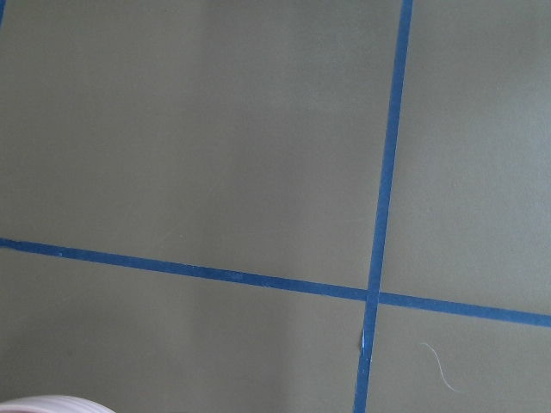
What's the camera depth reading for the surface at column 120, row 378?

About 0.354 m.

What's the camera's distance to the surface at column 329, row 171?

About 0.356 m.

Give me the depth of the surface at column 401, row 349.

About 0.338 m.

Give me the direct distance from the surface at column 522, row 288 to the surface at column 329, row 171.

About 0.190 m.

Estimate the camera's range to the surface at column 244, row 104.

About 0.368 m.

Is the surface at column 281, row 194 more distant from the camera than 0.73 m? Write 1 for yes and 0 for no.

0

